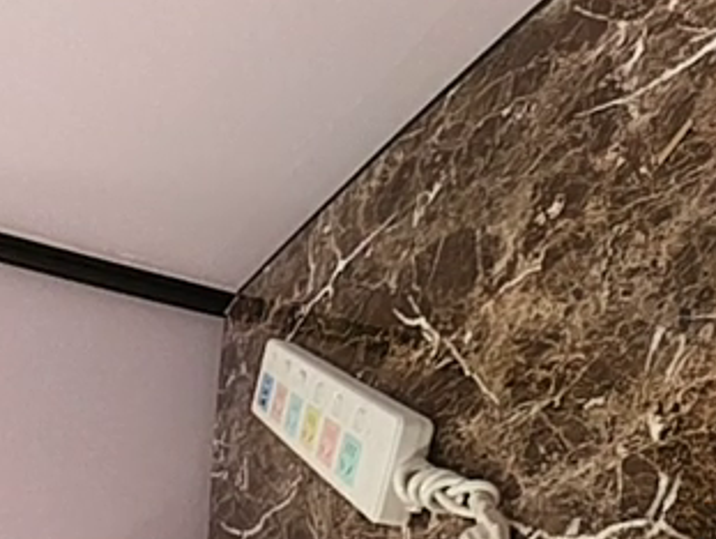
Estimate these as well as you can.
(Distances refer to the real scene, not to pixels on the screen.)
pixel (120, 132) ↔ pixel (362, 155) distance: 251 millimetres
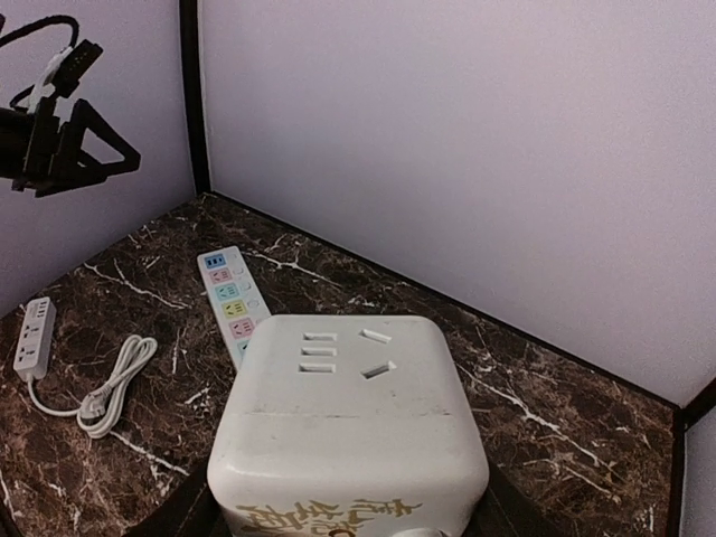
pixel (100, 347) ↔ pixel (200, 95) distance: 594 millimetres
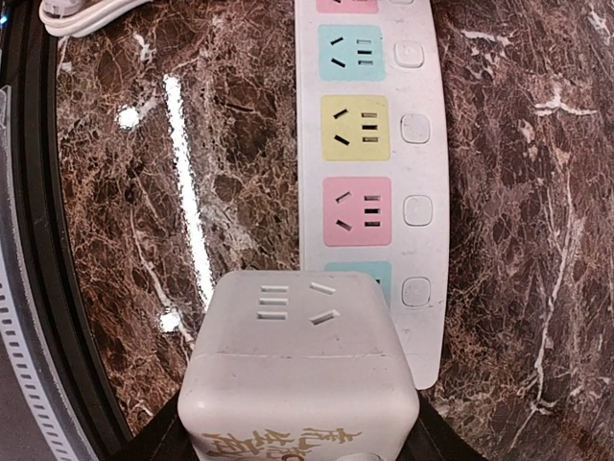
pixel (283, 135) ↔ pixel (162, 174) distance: 79 millimetres
